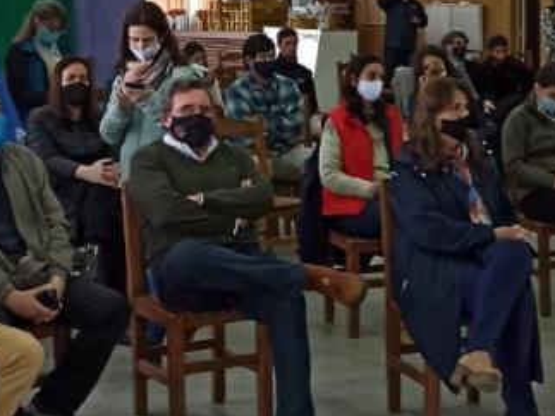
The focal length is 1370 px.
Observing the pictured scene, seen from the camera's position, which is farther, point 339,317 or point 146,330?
point 339,317

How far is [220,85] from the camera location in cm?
770

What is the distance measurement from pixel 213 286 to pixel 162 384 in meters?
0.62

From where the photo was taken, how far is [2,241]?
406cm

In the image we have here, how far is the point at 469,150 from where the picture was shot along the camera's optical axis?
14.1 feet

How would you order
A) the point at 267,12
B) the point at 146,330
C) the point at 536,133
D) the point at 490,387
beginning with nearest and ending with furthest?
the point at 490,387
the point at 146,330
the point at 536,133
the point at 267,12

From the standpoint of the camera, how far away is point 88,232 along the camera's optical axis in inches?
202

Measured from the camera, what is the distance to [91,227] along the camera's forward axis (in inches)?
201

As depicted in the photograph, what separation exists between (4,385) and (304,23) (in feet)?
46.3

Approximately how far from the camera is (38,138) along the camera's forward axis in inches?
204

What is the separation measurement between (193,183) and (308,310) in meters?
1.72

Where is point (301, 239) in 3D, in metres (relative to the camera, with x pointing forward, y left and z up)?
(5.34, -0.10, -0.12)

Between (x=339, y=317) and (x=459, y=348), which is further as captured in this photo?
(x=339, y=317)

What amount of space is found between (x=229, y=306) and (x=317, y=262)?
123 cm

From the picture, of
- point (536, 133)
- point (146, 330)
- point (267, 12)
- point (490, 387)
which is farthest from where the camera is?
point (267, 12)

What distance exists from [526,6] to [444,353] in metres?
10.9

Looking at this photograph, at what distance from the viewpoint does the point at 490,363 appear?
3.90 metres

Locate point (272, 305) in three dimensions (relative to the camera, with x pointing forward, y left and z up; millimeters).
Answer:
(3993, 14, -282)

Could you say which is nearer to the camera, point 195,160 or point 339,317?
point 195,160

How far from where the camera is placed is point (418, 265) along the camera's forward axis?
4.15 metres

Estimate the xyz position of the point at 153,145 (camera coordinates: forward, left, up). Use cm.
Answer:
(425, 38, 19)

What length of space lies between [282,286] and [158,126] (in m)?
1.36

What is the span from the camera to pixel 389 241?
13.9 ft
